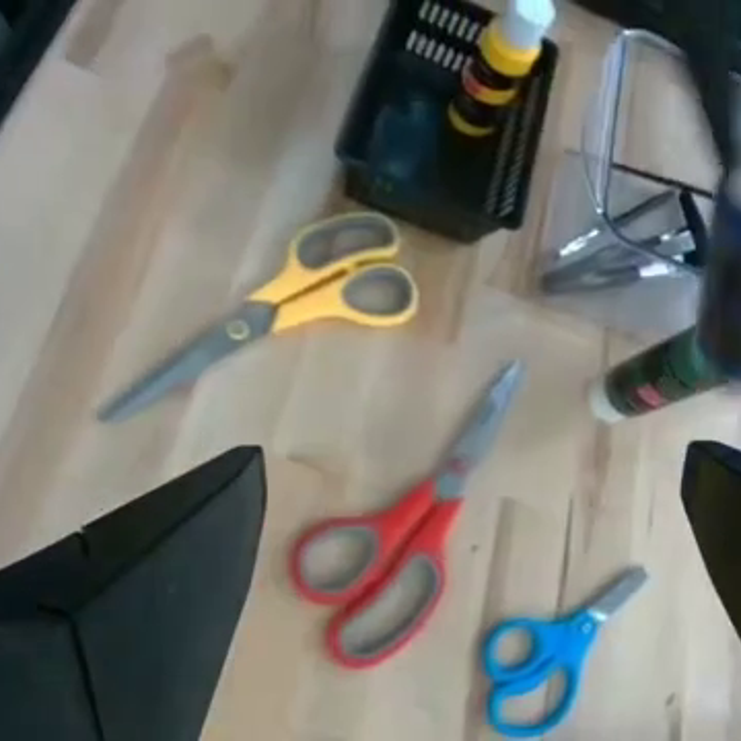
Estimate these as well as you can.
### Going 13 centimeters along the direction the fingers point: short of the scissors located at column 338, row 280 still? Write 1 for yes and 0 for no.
1

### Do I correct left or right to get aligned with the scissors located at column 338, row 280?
left

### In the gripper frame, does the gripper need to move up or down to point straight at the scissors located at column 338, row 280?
down

